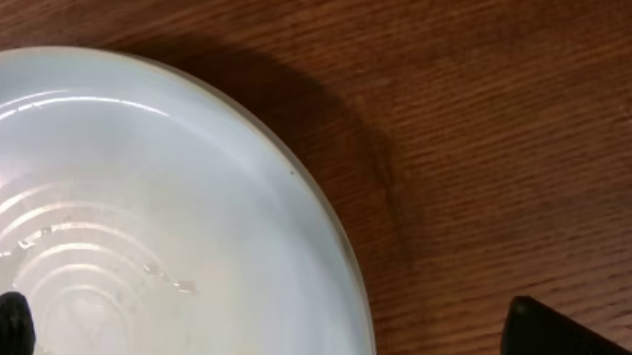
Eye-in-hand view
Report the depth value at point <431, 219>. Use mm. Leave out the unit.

160

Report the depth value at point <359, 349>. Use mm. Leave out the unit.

145

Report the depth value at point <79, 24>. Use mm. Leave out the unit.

156

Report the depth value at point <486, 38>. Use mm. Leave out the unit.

152

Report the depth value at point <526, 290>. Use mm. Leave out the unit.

162

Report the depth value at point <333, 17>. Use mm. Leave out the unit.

153

